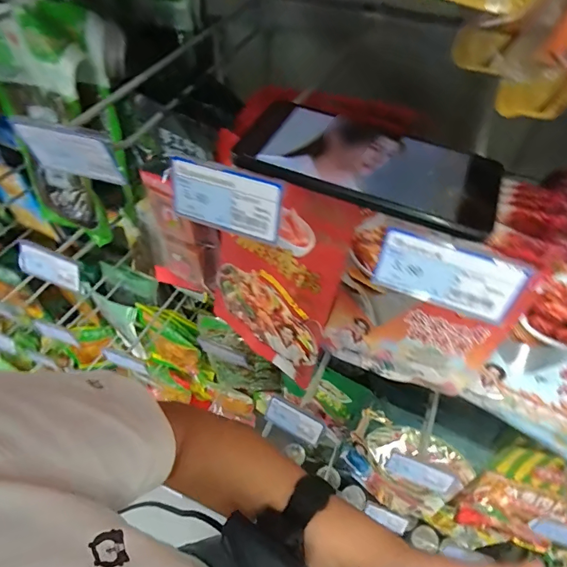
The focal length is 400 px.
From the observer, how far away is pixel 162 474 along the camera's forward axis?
32.1cm

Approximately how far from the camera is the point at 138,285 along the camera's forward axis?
0.900 metres

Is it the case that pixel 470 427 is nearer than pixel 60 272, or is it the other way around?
pixel 60 272

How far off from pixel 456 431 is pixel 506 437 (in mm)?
65

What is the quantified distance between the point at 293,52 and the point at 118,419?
1.848ft

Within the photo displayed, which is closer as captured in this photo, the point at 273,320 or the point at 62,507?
the point at 62,507

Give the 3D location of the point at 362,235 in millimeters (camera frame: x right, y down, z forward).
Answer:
(64, -39, 327)

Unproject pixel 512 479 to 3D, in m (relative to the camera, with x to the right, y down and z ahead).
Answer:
(0.334, 0.286, 0.581)

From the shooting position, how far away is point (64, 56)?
0.420m

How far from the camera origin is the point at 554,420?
1.168 feet

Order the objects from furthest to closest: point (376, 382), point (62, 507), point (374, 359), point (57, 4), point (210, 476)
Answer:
point (376, 382)
point (57, 4)
point (374, 359)
point (210, 476)
point (62, 507)

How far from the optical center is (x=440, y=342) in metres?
0.359

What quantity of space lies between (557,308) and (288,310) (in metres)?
0.226

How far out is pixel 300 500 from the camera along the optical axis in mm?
326

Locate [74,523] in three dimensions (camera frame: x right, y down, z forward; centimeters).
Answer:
(-10.6, 12.2, 20.6)

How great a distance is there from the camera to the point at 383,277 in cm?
25.4

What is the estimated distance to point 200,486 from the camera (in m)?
0.346

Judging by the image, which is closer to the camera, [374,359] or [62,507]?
[62,507]

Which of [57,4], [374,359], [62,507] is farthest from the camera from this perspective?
[57,4]

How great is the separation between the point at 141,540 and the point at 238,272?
26.2 centimetres

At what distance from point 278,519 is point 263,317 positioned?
0.633ft

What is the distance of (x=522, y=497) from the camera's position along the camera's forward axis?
58.7 centimetres

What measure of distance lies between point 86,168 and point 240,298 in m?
0.209
